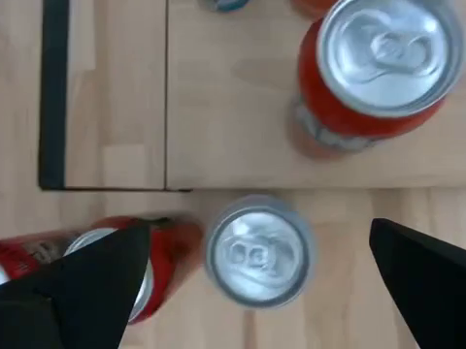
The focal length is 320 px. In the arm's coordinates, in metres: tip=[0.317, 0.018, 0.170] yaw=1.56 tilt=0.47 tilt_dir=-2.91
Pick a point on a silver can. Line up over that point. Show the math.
Silver can: pixel (259, 249)
Going straight down, the gripper lands at: (267, 222)
Error right in the image ≈ -0.004 m
Error up in the image ≈ -0.014 m
Image right, in the arm's axes = (cos(yaw), sin(yaw)) = (cos(1.56), sin(1.56)) = (0.011, 1.000)
Image up, in the arm's axes = (-sin(yaw), cos(yaw)) = (-1.000, 0.011)
Move = error right × image right + error up × image up = -0.004 × (0.011, 1.000) + (-0.014) × (-1.000, 0.011) = (0.014, -0.004) m
New position = tip + move = (0.317, 0.018) + (0.014, -0.004) = (0.331, 0.014) m
Distance to move = √(0.014² + (-0.004)²) = 0.015 m
Lined up already (within 0.02 m)? 0.015 < 0.02, so yes
